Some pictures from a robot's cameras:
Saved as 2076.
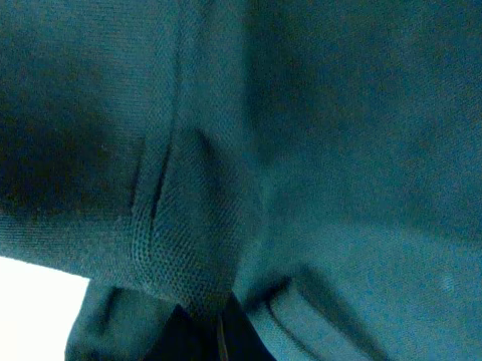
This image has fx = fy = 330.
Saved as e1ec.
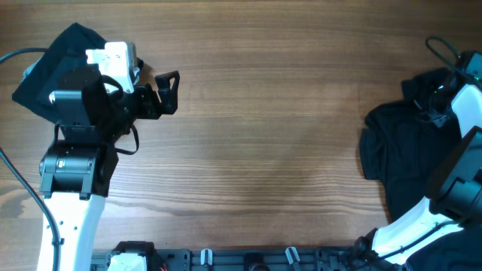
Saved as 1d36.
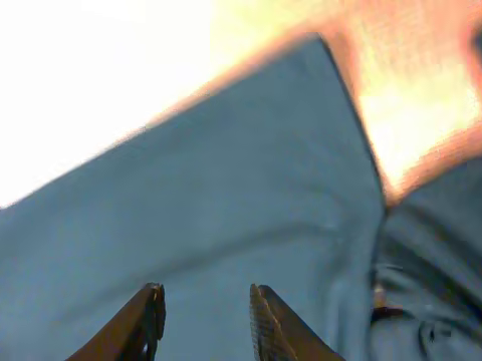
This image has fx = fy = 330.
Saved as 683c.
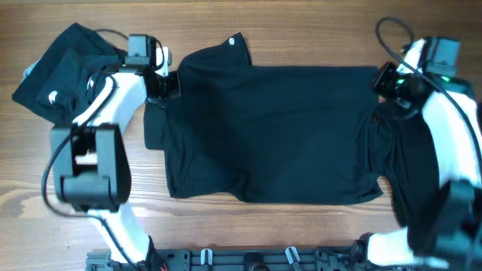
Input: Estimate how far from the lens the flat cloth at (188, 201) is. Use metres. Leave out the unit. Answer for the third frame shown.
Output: 0.246
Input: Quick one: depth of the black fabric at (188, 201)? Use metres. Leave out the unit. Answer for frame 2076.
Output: 0.102
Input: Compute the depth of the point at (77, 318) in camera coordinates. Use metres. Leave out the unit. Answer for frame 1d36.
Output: 0.284
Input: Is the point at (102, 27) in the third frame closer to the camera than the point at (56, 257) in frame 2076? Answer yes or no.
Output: No
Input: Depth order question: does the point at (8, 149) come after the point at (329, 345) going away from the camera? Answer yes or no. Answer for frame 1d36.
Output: Yes
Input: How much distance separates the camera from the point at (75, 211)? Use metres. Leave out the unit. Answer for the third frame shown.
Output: 0.281
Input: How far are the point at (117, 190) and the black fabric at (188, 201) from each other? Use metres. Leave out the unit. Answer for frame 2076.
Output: 0.030
